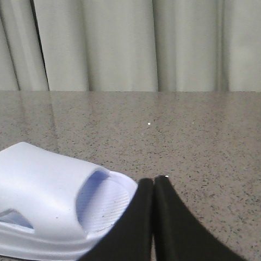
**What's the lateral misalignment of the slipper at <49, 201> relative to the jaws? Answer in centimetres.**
left: 7.8 centimetres

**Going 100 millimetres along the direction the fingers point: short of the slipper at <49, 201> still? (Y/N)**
N

